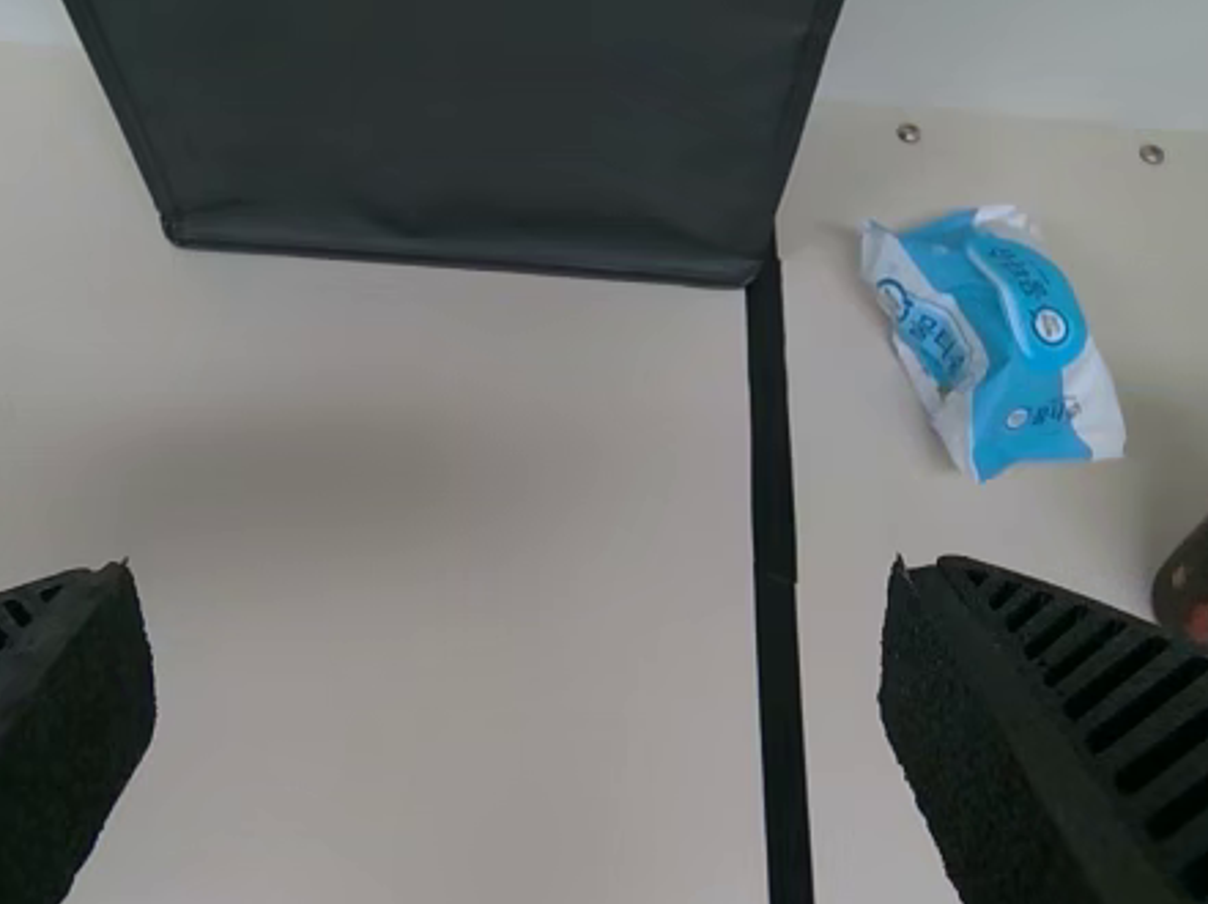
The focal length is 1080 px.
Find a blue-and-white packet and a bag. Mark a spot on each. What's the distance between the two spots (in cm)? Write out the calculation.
Blue-and-white packet: pixel (995, 346), depth ≈ 46.5 cm
Bag: pixel (546, 69), depth ≈ 42.8 cm
Gap across the image ≈ 21.9 cm
Depth gap = 46.5 - 42.8 = 3.7 cm
Distance = √(gap across the image² + depth gap²) = √(21.9² + 3.7²) = 22.2 cm
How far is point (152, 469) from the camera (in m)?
0.47
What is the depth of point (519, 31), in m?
0.41
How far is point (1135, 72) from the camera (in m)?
0.57
